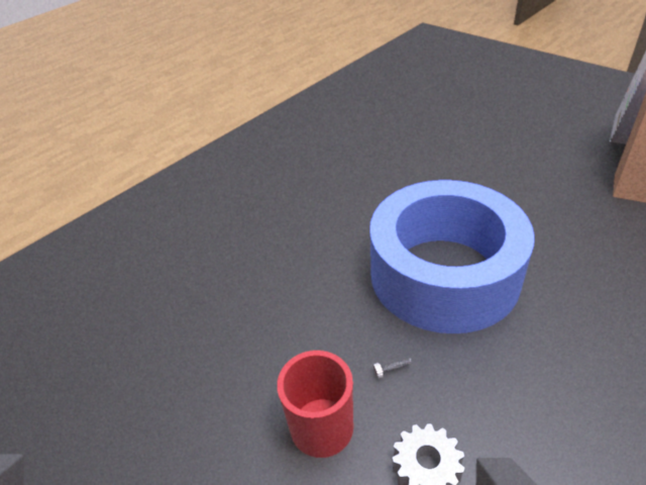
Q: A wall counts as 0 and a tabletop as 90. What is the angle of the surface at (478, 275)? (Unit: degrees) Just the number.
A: 90
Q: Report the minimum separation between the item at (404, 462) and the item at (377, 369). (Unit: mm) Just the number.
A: 42
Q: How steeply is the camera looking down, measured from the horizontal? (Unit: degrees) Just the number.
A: 43
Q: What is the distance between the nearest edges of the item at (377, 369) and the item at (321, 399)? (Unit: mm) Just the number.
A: 28
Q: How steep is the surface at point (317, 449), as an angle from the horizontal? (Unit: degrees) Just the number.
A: 88
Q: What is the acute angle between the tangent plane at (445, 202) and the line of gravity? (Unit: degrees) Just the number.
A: 0
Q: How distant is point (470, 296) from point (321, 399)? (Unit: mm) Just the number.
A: 116
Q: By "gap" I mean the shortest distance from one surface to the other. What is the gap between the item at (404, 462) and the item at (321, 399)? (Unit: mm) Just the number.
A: 27
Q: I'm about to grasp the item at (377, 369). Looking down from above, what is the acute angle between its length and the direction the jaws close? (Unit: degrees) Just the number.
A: 16
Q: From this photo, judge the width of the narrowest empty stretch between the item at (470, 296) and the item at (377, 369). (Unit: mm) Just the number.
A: 30
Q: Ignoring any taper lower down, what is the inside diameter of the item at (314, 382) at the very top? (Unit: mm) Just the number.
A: 35
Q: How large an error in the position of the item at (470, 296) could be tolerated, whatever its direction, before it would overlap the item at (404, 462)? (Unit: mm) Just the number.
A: 77
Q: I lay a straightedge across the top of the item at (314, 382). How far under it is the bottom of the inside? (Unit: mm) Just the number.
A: 47
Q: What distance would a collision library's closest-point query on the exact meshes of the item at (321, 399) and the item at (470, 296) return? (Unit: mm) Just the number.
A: 77
